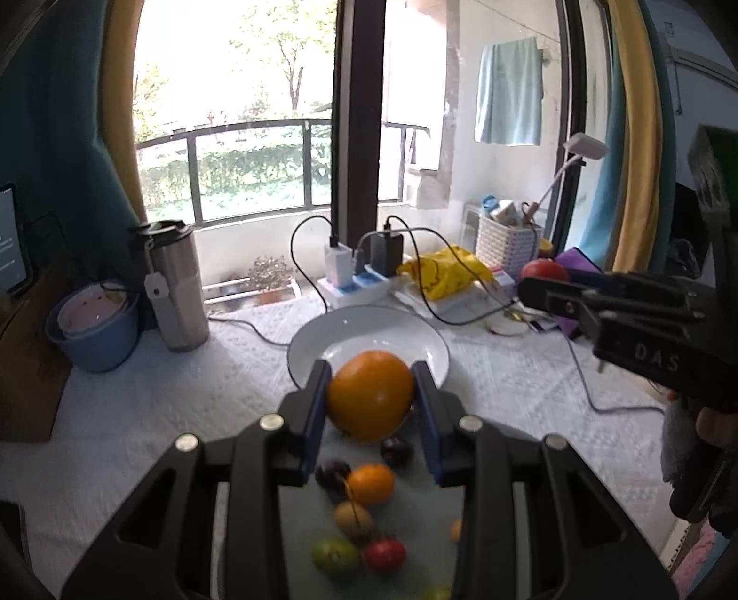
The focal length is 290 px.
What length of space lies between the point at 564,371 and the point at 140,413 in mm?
514

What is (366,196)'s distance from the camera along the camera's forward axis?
48.8 centimetres

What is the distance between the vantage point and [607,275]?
13.1 cm

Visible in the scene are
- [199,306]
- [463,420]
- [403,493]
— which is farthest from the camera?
[199,306]

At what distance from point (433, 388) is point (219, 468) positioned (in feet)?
0.249

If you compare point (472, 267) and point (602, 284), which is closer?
point (602, 284)

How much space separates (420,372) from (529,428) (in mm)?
223

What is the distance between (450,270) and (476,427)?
34.8 cm

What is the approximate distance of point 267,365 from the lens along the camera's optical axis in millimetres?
322

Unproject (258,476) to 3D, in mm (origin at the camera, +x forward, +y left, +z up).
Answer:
(56, 27, -43)

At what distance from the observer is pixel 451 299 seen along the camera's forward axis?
1.369 feet

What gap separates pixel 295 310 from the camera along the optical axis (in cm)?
42.5

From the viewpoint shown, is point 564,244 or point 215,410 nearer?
point 215,410

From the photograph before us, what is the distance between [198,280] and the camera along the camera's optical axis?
31.9 cm

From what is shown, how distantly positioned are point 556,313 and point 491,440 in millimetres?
91

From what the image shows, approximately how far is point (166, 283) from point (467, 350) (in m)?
0.374

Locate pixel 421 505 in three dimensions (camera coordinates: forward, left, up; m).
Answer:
(0.184, -0.042, -0.163)

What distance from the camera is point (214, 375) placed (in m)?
0.297

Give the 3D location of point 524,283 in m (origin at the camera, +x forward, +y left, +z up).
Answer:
(0.148, -0.089, 0.010)

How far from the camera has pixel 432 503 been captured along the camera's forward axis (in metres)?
0.185

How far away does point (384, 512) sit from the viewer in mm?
179

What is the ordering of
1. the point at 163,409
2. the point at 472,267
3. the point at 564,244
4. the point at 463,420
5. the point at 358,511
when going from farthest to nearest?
the point at 564,244 > the point at 472,267 > the point at 163,409 > the point at 358,511 > the point at 463,420

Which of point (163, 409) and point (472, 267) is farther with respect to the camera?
point (472, 267)
